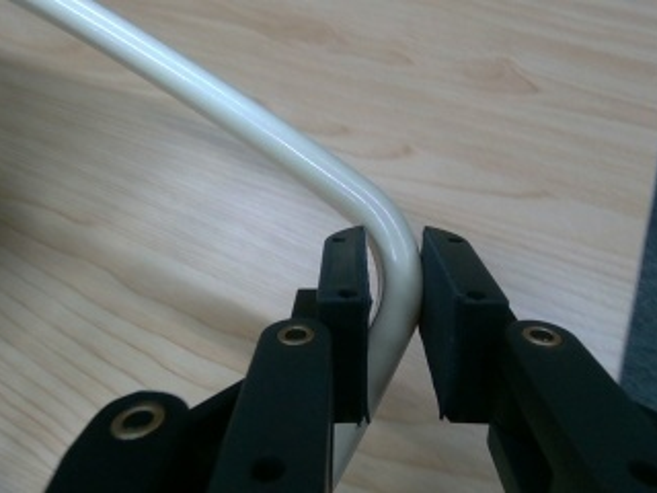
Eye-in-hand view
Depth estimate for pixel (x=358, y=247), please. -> 0.092 metres.
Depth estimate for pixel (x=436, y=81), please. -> 0.233 metres.
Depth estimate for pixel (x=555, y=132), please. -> 0.210 metres.
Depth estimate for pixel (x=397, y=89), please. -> 0.233 metres.
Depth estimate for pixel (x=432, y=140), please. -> 0.215 metres.
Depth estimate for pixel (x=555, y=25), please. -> 0.245 metres.
